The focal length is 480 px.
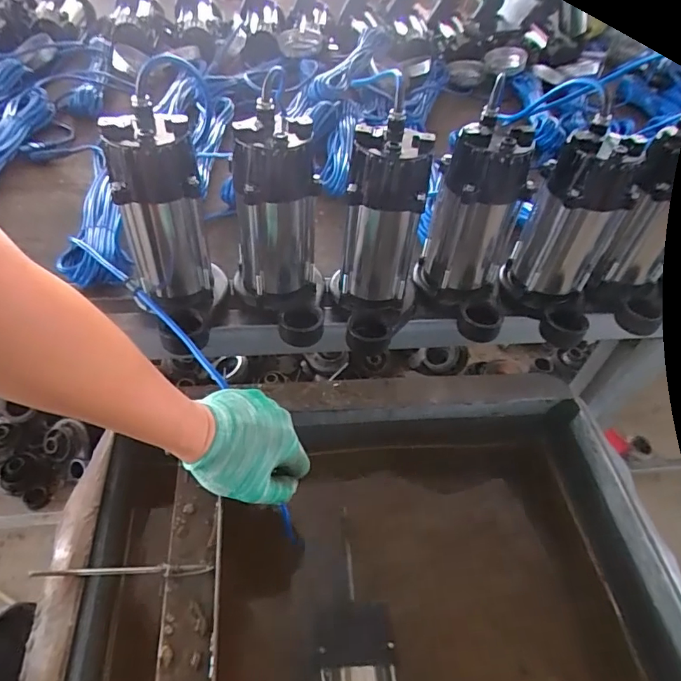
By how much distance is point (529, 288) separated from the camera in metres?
0.640

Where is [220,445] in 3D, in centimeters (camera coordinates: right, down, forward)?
(-10.6, 9.2, 42.5)

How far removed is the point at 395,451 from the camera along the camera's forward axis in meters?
0.663

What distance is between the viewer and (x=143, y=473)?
64.8 centimetres

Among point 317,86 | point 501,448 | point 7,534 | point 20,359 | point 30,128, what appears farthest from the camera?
point 7,534

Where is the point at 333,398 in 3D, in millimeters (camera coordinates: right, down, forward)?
(-8, 68, 566)

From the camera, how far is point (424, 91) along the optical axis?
104.6 centimetres

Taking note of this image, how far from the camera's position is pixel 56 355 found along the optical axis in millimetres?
281

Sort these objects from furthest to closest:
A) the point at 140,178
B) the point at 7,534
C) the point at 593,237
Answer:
the point at 7,534 → the point at 593,237 → the point at 140,178

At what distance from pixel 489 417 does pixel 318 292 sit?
0.273 m

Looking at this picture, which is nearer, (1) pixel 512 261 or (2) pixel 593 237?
(2) pixel 593 237

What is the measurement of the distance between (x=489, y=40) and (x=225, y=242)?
3.084 ft

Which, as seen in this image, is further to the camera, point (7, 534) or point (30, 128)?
point (7, 534)

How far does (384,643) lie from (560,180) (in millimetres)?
564

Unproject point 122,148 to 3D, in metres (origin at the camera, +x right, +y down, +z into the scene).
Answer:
(-0.208, -0.182, 0.458)

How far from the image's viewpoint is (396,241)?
0.555 meters

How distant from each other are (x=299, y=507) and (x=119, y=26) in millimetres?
1138

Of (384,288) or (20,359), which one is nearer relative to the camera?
(20,359)

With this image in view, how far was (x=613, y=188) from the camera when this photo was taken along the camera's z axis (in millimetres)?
535

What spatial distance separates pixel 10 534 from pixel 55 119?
0.949m

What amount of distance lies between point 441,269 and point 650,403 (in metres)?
1.226

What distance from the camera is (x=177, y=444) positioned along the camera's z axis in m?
0.396

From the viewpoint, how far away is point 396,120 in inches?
20.12
